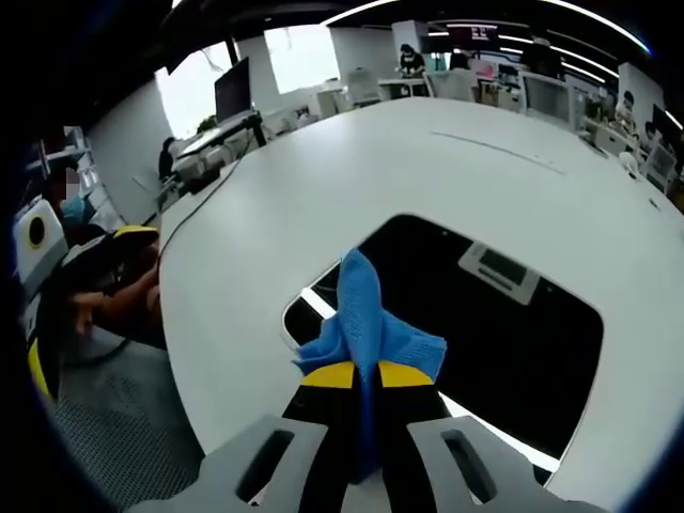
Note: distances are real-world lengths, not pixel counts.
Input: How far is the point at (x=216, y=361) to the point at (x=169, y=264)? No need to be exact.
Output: 9 inches or so.
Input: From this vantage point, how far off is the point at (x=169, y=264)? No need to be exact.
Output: Roughly 10 inches.
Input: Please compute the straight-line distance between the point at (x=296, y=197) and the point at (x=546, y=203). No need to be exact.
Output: About 13 inches.
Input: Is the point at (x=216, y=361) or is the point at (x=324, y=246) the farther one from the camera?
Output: The point at (x=324, y=246) sits farther back.
